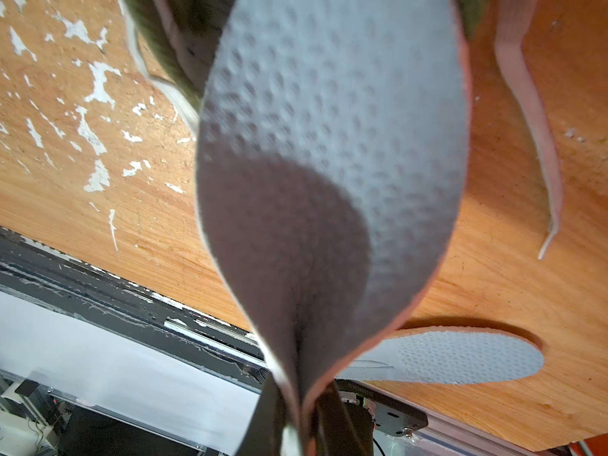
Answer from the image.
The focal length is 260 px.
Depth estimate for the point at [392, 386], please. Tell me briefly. I'd say 0.300 metres.
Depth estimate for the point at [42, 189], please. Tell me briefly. I'd say 0.216 metres.
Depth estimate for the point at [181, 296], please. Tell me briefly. I'd say 0.271 metres.
